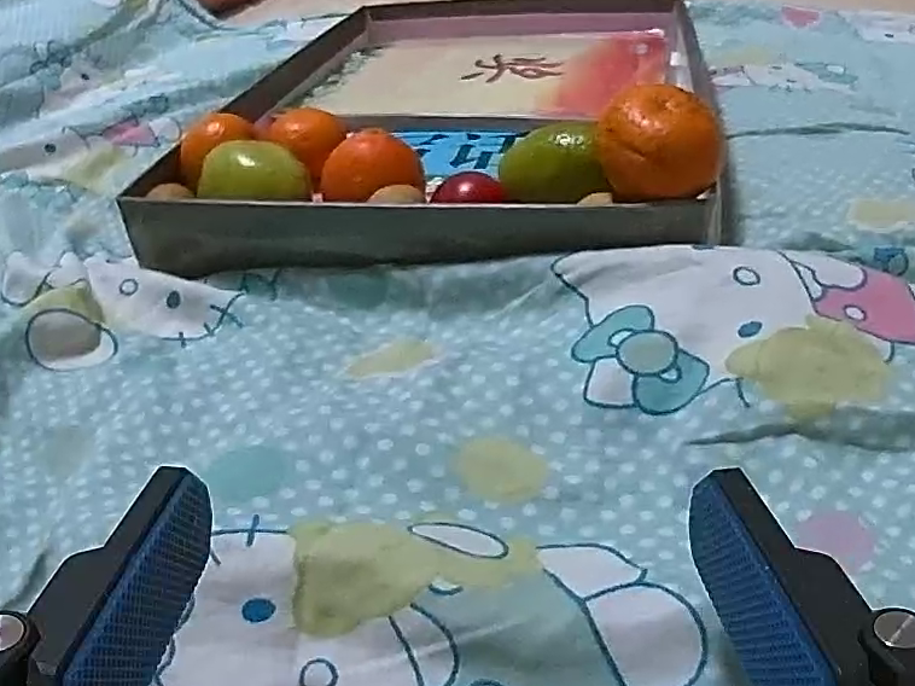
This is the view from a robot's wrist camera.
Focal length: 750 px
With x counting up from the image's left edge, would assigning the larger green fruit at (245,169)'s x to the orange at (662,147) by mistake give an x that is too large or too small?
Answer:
too small
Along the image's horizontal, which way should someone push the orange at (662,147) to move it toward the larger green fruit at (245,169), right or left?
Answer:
left
